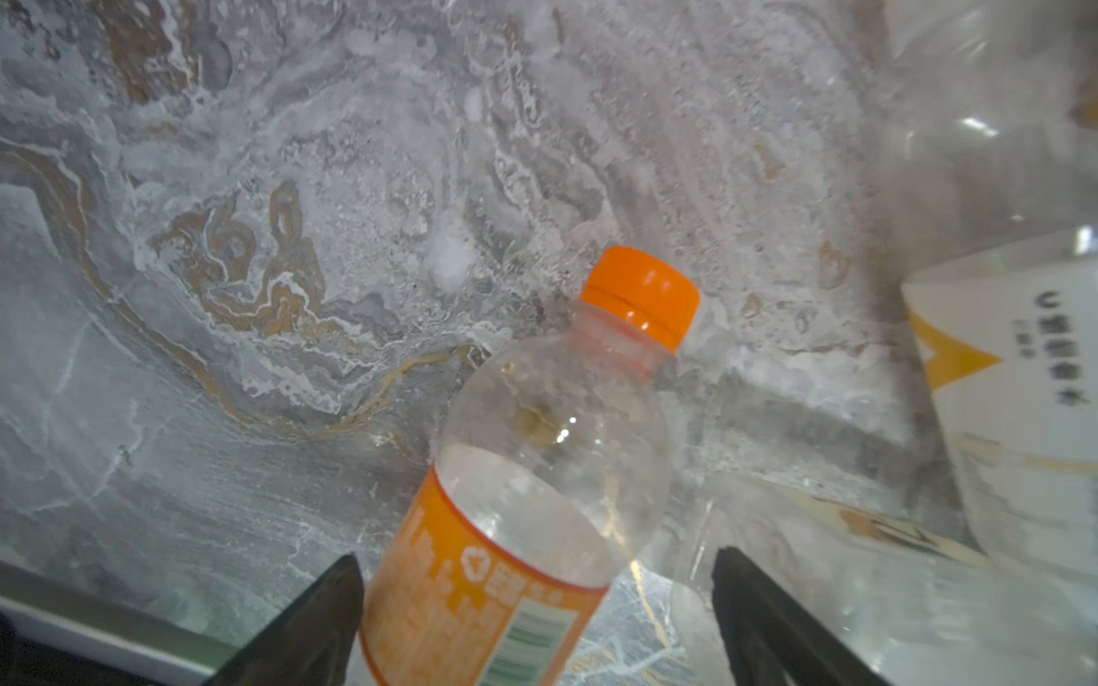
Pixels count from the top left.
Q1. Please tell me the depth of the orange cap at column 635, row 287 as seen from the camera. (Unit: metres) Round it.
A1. Around 0.10 m.

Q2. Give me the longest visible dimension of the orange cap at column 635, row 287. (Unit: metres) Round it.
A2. Around 0.03 m.

